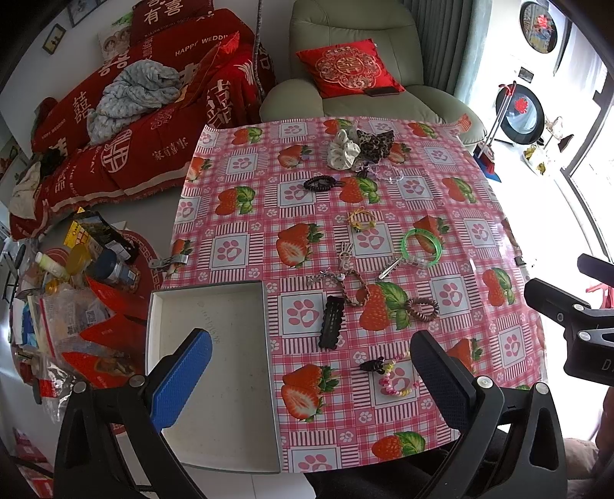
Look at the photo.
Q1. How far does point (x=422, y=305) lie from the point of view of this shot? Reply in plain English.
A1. That's 0.346 m.

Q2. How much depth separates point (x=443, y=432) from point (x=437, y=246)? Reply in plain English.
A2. I'd say 0.139 m.

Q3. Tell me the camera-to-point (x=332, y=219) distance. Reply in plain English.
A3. The depth is 0.424 m.

